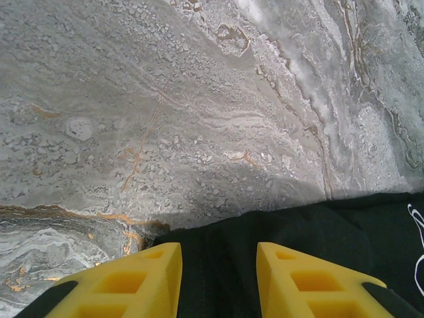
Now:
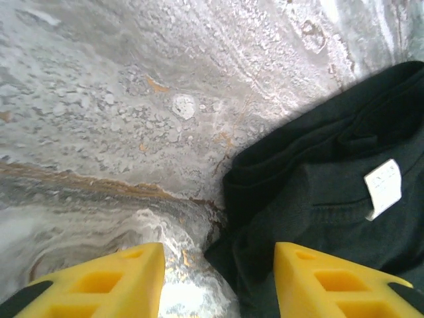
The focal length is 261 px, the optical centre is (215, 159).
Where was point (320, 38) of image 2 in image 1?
[242, 40]
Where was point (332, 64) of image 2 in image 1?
[260, 65]
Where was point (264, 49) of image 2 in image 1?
[170, 61]
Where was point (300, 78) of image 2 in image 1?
[220, 84]
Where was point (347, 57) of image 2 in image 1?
[280, 56]
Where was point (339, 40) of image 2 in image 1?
[267, 39]
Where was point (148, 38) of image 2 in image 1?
[28, 68]
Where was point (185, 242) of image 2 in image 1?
[98, 256]
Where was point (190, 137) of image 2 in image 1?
[90, 157]
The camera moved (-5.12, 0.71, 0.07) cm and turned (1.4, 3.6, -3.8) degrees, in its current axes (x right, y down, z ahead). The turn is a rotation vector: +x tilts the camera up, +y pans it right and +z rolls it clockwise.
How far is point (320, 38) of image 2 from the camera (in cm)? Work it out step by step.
Same point in image 1: (242, 40)
Lens distortion: small
Corrected for the turn = (242, 40) rotated by (-1.4, -3.6, 3.8) degrees = (233, 50)
Parallax in x = 233 - 320 = -87 px
Pixels from centre = 233 - 215 = 18 px
Depth = (focal length · move right - pixels from centre · move ahead) / parallax = (261 · (-5.12) - 18 · 0.07) / (-87) = (-1336.32 - 1.26) / (-87) = -1337.58 / (-87) = 15.4 cm
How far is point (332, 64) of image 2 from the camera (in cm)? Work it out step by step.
Same point in image 1: (260, 65)
Lens distortion: small
Corrected for the turn = (260, 65) rotated by (-1.4, -3.6, 3.8) degrees = (249, 76)
Parallax in x = 249 - 332 = -83 px
Pixels from centre = 249 - 215 = 34 px
Depth = (focal length · move right - pixels from centre · move ahead) / parallax = (261 · (-5.12) - 34 · 0.07) / (-83) = (-1336.32 - 2.38) / (-83) = -1338.7 / (-83) = 16.1 cm
